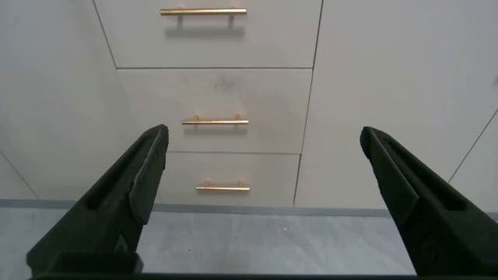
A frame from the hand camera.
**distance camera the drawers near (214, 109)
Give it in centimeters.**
About 58.4 cm from the camera.

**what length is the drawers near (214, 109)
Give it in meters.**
close to 0.403 m

